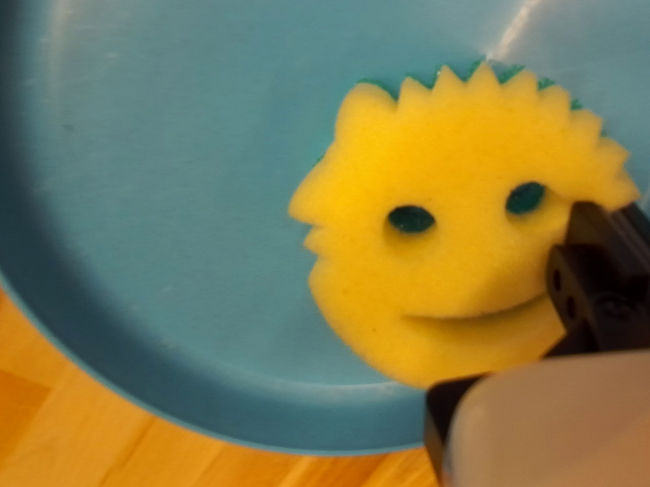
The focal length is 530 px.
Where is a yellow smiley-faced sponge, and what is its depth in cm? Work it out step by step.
Position in the image: (444, 185)
Edges: (371, 365), (531, 73)
Size in the image = √((531 - 371)² + (365 - 73)²) = 333 px
Physical size ≈ 9.9 cm
Distance from the camera = focal length · physical size / size in the image = 530 · 9.9 / 333 = 15.8 cm
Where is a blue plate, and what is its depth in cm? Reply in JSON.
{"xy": [138, 99], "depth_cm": 16.2}
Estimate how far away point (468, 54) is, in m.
0.17
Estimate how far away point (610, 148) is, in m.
0.14
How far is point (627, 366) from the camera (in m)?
0.08
